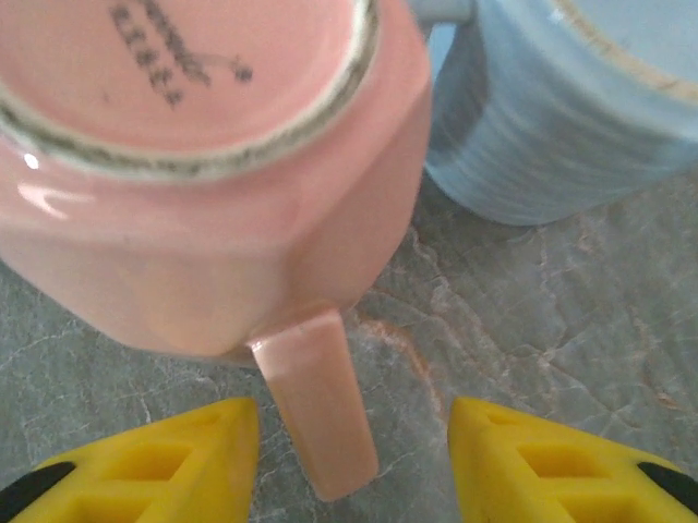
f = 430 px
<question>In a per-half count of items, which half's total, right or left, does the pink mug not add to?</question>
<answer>Right</answer>
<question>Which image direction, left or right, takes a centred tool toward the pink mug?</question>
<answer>Left</answer>
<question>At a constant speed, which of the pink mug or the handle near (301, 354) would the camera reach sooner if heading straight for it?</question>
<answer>The pink mug</answer>
